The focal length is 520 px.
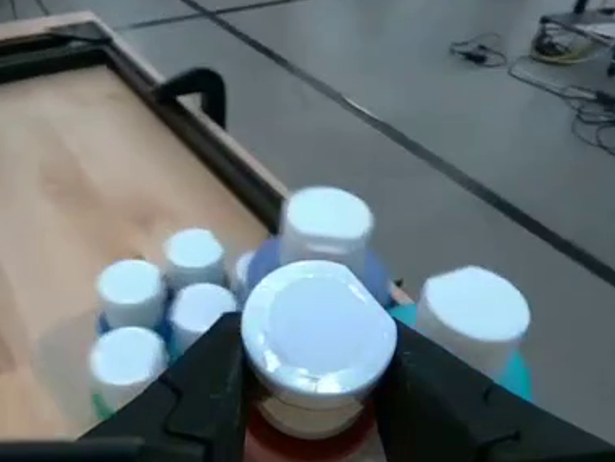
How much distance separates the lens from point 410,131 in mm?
2369

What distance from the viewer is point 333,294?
0.302 ft

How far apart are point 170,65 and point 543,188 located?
1.813 meters

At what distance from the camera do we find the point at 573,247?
187.8 cm

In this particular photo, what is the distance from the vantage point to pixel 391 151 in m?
2.228

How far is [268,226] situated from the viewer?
1.329ft

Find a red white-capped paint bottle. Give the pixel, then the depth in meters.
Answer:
(312, 351), 0.085 meters

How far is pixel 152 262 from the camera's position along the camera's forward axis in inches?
14.48

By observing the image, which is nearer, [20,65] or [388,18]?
[20,65]

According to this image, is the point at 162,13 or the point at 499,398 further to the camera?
the point at 162,13

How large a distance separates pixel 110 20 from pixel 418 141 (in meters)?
1.952

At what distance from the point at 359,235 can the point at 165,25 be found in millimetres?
3243

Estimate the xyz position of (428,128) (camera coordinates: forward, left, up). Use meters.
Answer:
(2.414, -0.534, 0.454)

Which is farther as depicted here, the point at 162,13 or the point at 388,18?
the point at 388,18

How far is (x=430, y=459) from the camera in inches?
2.92

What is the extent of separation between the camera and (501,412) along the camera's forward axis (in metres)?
0.067

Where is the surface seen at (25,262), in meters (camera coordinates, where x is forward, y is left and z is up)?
(0.354, 0.199, -0.022)

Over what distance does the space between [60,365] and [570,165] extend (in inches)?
94.58
